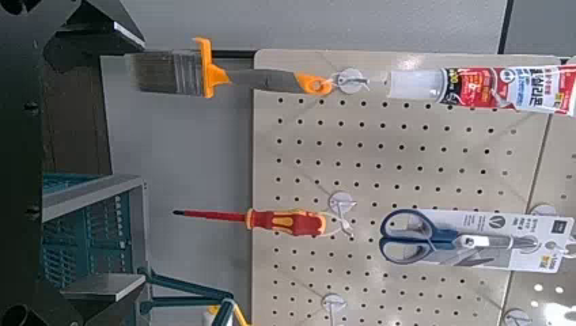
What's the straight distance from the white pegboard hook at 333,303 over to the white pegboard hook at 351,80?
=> 34.5cm
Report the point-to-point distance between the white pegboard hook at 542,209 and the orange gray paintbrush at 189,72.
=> 51.1cm
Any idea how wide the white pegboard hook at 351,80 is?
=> 4.0cm
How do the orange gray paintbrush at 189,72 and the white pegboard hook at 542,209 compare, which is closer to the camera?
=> the orange gray paintbrush
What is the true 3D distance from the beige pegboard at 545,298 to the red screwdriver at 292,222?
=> 41.1cm
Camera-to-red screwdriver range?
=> 35.9cm
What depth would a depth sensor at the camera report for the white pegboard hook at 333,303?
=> 47.2cm
